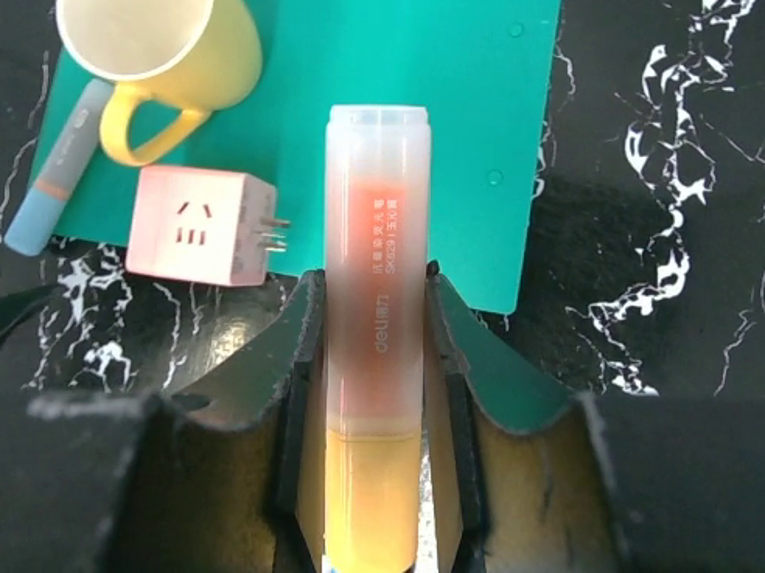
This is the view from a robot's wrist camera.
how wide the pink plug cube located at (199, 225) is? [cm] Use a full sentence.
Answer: To grasp the pink plug cube located at (199, 225), the gripper must open about 7.7cm.
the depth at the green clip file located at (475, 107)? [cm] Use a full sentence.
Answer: The green clip file located at (475, 107) sits 35.3cm from the camera.
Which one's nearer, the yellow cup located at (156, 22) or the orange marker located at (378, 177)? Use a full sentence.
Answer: In this photo, of the yellow cup located at (156, 22) and the orange marker located at (378, 177), the one closer to the camera is the orange marker.
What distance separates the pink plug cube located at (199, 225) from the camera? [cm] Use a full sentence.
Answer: The estimated depth of the pink plug cube located at (199, 225) from the camera is 31.7cm.
